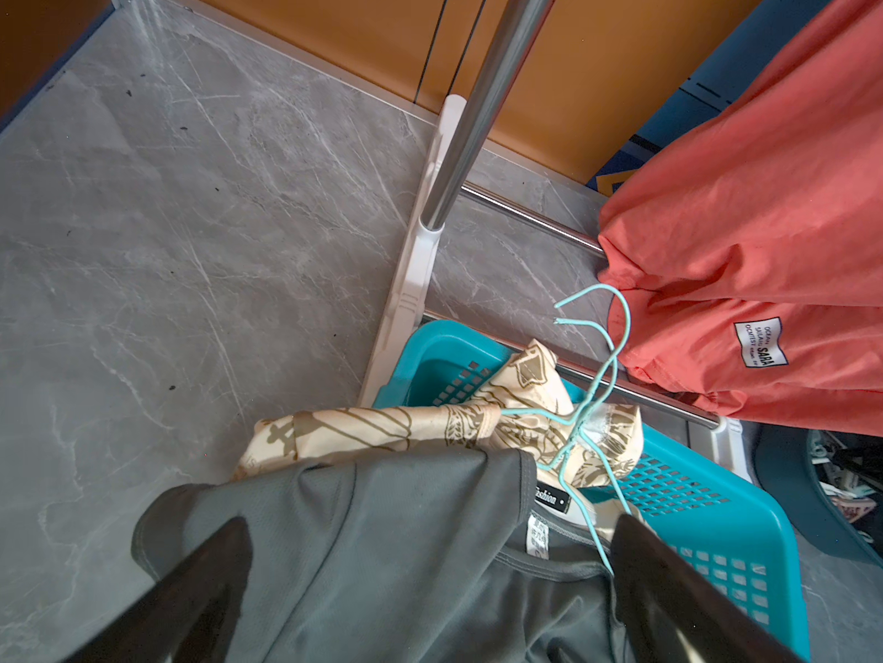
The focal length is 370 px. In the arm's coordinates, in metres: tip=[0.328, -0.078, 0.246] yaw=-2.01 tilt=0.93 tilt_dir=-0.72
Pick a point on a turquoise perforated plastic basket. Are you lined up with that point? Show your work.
Turquoise perforated plastic basket: pixel (719, 515)
Going straight down, the gripper lands at: (364, 517)
Error right in the picture ≈ 0.319 m
Error up in the picture ≈ -0.006 m
Picture right, in the arm's axes = (cos(yaw), sin(yaw)) = (cos(-2.01), sin(-2.01)) = (-0.425, -0.905)
Picture up, in the arm's axes = (-sin(yaw), cos(yaw)) = (0.905, -0.425)
Move = error right × picture right + error up × picture up = 0.319 × (-0.425, -0.905) + (-0.006) × (0.905, -0.425) = (-0.141, -0.286) m
Goal = tip + move = (0.328, -0.078) + (-0.141, -0.286) = (0.187, -0.364) m
Length of the move = √((-0.141)² + (-0.286)²) = 0.319 m
Lined up (within 0.02 m)? 0.319 ≥ 0.02, so no
